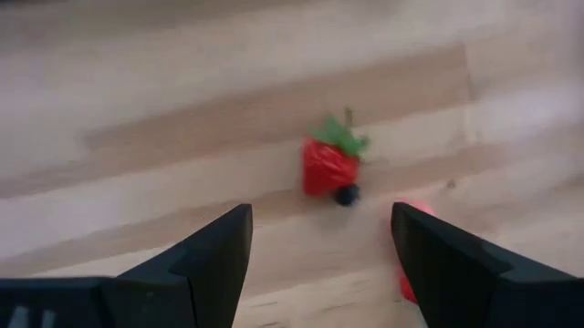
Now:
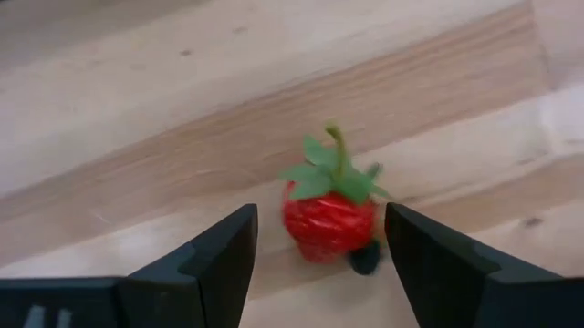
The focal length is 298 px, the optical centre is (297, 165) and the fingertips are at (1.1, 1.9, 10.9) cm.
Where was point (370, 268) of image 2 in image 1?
[349, 200]
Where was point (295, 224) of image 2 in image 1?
[312, 161]
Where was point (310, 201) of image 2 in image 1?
[324, 148]
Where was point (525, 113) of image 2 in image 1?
[455, 114]
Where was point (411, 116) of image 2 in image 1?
[381, 108]
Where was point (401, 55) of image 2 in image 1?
[378, 67]
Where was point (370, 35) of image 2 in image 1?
[358, 52]
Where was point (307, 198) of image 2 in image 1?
[323, 145]
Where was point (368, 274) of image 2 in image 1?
[346, 205]
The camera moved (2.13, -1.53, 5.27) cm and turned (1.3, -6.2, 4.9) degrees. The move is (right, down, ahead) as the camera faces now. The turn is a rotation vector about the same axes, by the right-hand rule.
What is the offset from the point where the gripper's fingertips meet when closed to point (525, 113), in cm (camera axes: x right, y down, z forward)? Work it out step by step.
Match in image 1: (455, 114)
Lens distortion: small
Corrected for the turn = (455, 114) rotated by (-1.3, 6.2, -4.9) degrees = (493, 102)
Parallax in x = 493 - 525 = -32 px
Pixels from centre = 493 - 297 = 196 px
Depth = (focal length * move right - pixels from centre * move ahead) / parallax = (298 * 2.13 - 196 * 5.27) / (-32) = (634.74 - 1032.92) / (-32) = -398.18 / (-32) = 12.4 cm
Right of the camera = (x - centre x) * depth / focal length = (525 - 297) * 12.4 / 298 = 9.5 cm
Down from the camera = (y - centre y) * depth / focal length = (113 - 165) * 12.4 / 298 = -2.2 cm
From the fingertips = (right, down, depth) - fingertips = (9.5, -2.2, 12.4) - (1.1, 1.9, 10.9) = (8.4, -4.1, 1.5) cm
Between the fingers? no
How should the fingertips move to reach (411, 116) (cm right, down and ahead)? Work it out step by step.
Match in image 1: (381, 108)
Lens distortion: small
Corrected for the turn = (381, 108) rotated by (-1.3, 6.2, -4.9) degrees = (411, 104)
Parallax in y = 104 - 116 = -12 px
Pixels from centre = 104 - 165 = -61 px
Depth = (focal length * move down - pixels from centre * move ahead) / parallax = (298 * (-1.53) - (-61) * 5.27) / (-12) = (-455.94 - (-321.47)) / (-12) = -134.47 / (-12) = 11.2 cm
Right of the camera = (x - centre x) * depth / focal length = (411 - 297) * 11.2 / 298 = 4.3 cm
Down from the camera = (y - centre y) * depth / focal length = (116 - 165) * 11.2 / 298 = -1.8 cm
From the fingertips = (right, down, depth) - fingertips = (4.3, -1.8, 11.2) - (1.1, 1.9, 10.9) = (3.2, -3.7, 0.3) cm
Between the fingers? no
